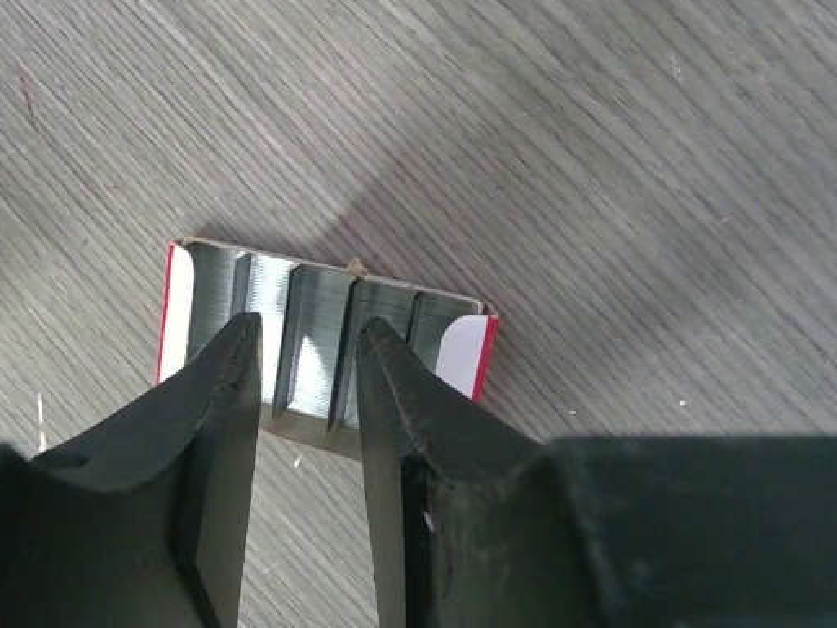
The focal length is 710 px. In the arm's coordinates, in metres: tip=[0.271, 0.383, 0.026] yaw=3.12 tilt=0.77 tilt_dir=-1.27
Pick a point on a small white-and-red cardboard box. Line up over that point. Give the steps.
Small white-and-red cardboard box: pixel (315, 300)
Going straight down, the gripper lands at: (314, 322)
Offset right in the image ≈ 0.000 m
Offset up in the image ≈ 0.005 m
Image right, in the arm's axes = (cos(yaw), sin(yaw)) = (cos(3.12), sin(3.12)) = (-1.000, 0.022)
Image up, in the arm's axes = (-sin(yaw), cos(yaw)) = (-0.022, -1.000)
Move = offset right × image right + offset up × image up = 0.000 × (-1.000, 0.022) + 0.005 × (-0.022, -1.000) = (0.000, -0.005) m
Target = tip + move = (0.271, 0.383) + (0.000, -0.005) = (0.271, 0.378) m
Distance to move = √(0.000² + (-0.005)²) = 0.005 m
Lined up already (within 0.02 m)? 0.005 < 0.02, so yes
